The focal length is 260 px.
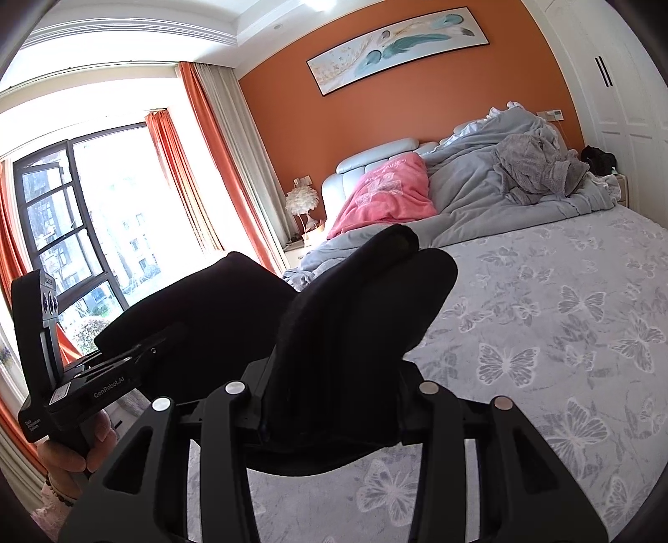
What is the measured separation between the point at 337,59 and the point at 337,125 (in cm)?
60.7

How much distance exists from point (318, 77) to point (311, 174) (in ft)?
2.962

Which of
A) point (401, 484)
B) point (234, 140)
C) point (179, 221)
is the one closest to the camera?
point (401, 484)

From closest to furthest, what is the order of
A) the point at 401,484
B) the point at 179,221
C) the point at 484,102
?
the point at 401,484 → the point at 484,102 → the point at 179,221

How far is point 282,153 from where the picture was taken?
2196 millimetres

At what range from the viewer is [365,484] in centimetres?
28.0

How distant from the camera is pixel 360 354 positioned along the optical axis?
0.281ft

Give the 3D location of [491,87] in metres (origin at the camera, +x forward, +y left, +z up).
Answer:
(1.245, -1.166, 1.341)

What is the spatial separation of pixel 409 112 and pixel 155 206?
2395 millimetres

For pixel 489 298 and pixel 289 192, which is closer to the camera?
pixel 489 298

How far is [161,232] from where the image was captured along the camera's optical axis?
80.63 inches

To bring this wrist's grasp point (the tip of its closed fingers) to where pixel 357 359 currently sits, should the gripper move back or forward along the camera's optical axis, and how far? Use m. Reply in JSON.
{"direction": "back", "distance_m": 0.045}

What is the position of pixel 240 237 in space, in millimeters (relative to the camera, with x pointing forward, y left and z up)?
(2066, 775, 286)

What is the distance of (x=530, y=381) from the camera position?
1.011 feet

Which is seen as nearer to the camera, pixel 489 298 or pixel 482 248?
pixel 489 298

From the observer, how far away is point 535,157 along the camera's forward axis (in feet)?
2.577

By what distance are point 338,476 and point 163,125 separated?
290.3 cm

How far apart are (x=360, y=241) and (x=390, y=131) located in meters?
1.203

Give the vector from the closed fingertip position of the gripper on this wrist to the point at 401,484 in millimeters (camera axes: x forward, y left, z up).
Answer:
(132, -97, -269)

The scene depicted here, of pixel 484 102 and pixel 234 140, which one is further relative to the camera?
pixel 234 140

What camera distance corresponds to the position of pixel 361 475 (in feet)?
0.979

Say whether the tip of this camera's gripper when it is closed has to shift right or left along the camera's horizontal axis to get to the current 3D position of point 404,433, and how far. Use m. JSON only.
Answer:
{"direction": "right", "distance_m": 0.021}

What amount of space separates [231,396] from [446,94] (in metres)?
2.085

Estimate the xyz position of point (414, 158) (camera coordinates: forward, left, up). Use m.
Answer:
(1.251, -0.445, 0.607)

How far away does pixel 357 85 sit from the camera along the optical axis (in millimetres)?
1647

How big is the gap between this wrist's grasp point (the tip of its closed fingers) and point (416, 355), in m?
0.443

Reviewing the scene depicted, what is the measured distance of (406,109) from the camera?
1.599 m
